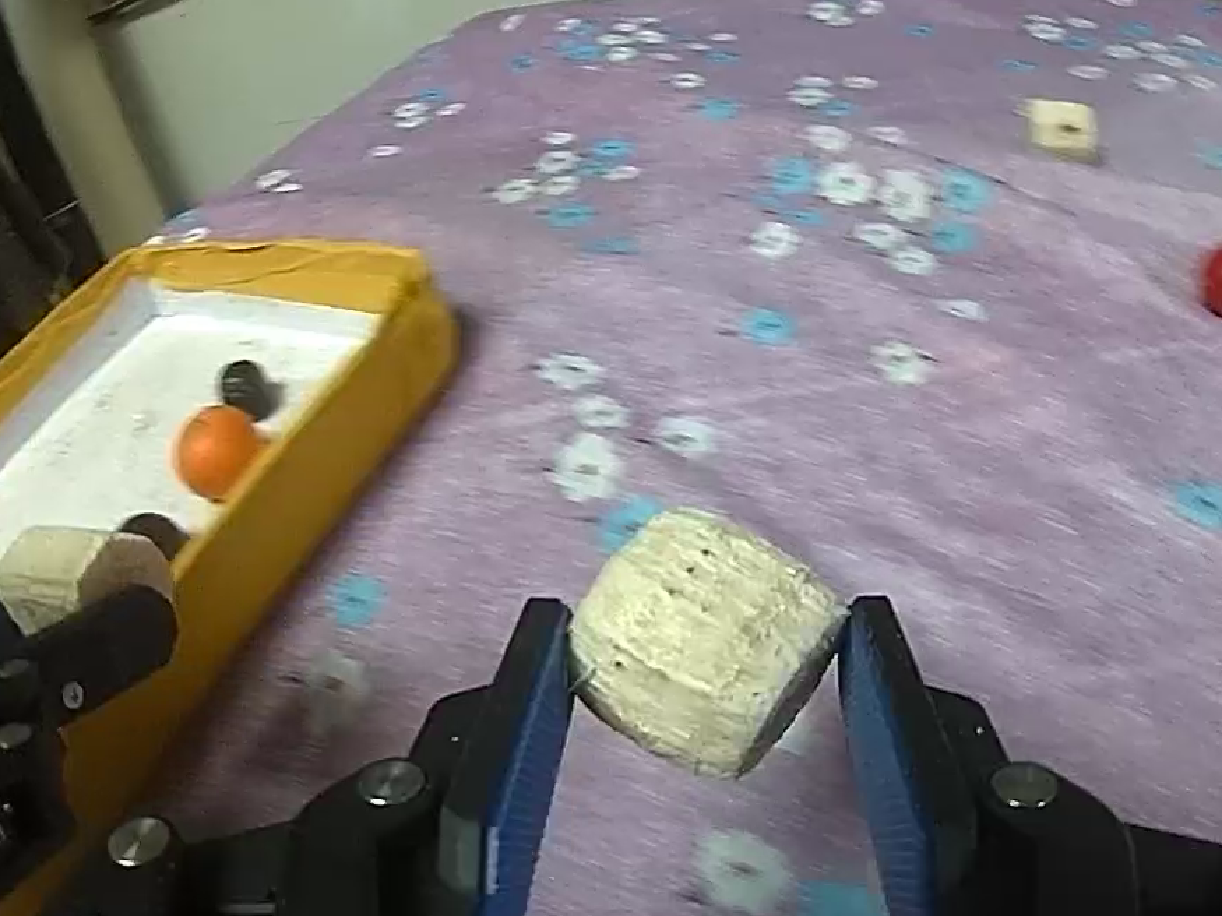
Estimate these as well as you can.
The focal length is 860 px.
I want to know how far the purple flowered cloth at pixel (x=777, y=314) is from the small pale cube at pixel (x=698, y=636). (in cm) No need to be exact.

It's about 21 centimeters.

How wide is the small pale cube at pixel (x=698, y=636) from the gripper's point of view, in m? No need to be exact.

Around 0.03 meters across.

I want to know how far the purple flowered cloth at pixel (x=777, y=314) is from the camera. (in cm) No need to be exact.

About 30 centimeters.

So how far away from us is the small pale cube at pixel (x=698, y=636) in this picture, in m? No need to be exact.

Close to 0.10 meters.

